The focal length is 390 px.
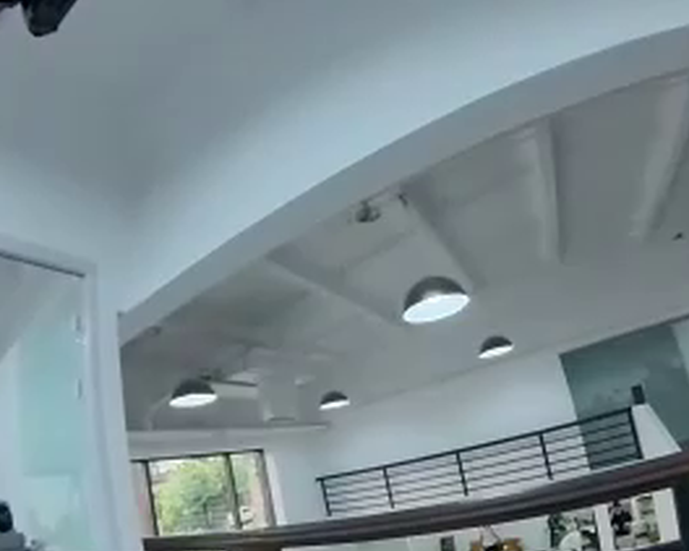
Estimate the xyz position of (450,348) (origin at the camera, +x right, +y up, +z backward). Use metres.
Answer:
(1.822, -1.210, -6.537)

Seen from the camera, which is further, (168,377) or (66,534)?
(168,377)

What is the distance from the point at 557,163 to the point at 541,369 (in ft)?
11.330

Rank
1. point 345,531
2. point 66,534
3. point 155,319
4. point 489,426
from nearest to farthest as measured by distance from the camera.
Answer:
point 345,531, point 66,534, point 155,319, point 489,426

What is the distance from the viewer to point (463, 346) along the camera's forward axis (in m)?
6.457

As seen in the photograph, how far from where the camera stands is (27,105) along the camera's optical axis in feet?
6.193

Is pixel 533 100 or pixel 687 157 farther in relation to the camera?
pixel 687 157

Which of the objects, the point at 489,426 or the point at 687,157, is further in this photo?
the point at 489,426

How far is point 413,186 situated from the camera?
156.81 inches

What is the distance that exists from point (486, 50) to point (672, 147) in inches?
159.11

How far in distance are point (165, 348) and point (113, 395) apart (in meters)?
3.377

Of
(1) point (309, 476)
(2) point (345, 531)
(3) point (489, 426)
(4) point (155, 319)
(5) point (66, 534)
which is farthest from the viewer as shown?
(1) point (309, 476)

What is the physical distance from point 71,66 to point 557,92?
7.995 ft

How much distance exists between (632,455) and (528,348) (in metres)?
2.413

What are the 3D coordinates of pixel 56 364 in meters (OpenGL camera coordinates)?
(-1.318, -0.341, -1.531)

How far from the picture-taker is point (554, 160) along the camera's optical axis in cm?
388.0

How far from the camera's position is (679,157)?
3.890 m

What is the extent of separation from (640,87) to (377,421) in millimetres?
6153

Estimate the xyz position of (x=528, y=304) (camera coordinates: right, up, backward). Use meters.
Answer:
(3.042, -0.383, -6.195)

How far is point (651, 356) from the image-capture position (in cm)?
534.1

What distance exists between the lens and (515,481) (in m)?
5.419

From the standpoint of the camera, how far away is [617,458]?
4.927m

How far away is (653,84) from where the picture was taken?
2.986m
